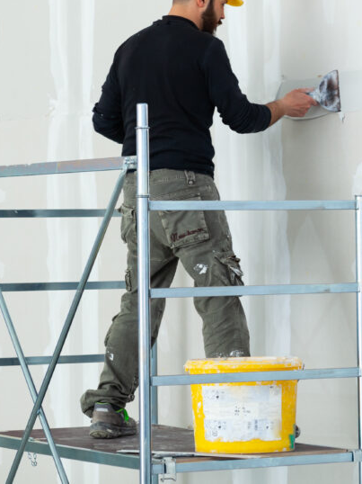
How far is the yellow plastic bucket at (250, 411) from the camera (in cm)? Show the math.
Edges: (184, 366), (303, 366)
Physical size ≈ 33.3 cm
Apparent size = 303 − 184 = 119 px
Focal length ≈ 2460 px
Distance = focal length × physical size ÷ apparent size = 2460 × 33.3 ÷ 119 = 688.4 cm
